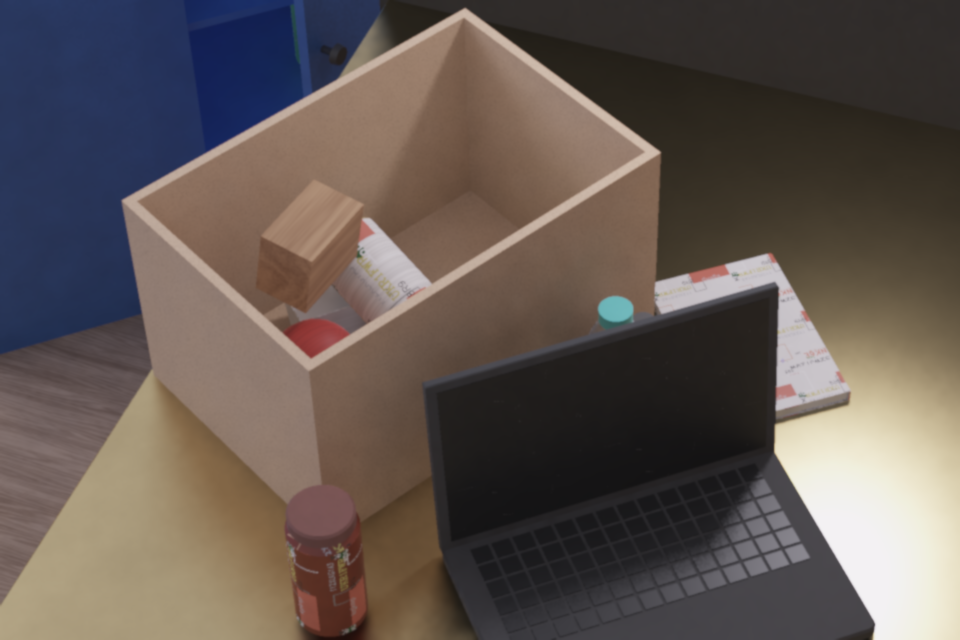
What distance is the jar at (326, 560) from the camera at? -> Around 1.92 meters.
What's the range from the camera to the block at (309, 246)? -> Somewhere near 2.03 meters.
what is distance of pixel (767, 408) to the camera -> Looks like 2.07 meters.
